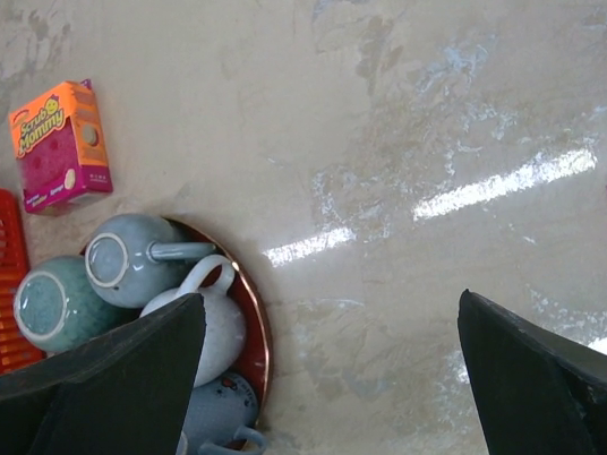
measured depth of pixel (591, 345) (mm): 336
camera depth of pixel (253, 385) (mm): 458
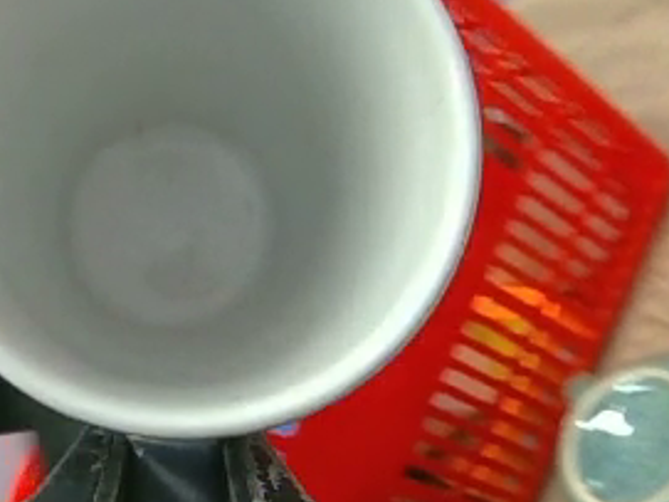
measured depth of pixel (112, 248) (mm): 152
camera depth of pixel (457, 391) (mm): 565
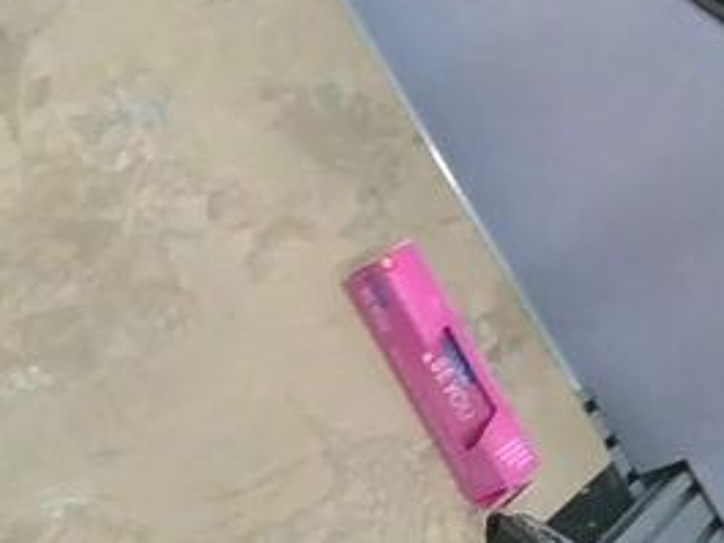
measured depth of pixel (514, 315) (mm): 765
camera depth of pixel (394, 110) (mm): 774
